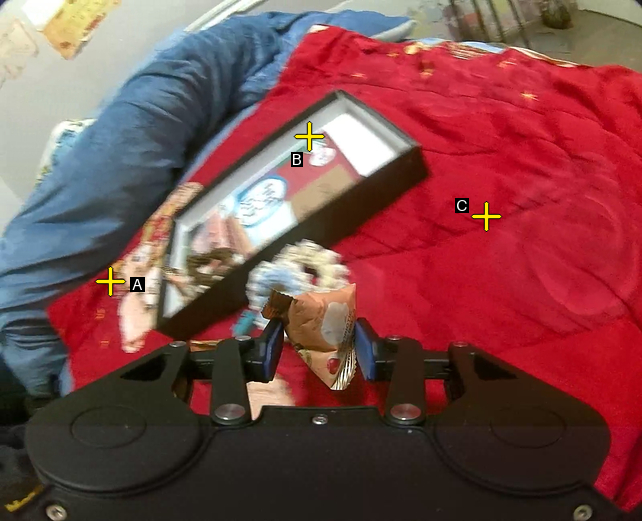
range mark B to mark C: 11.0 inches
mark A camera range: 21.2 inches
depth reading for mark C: 7.5 inches
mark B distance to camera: 15.5 inches
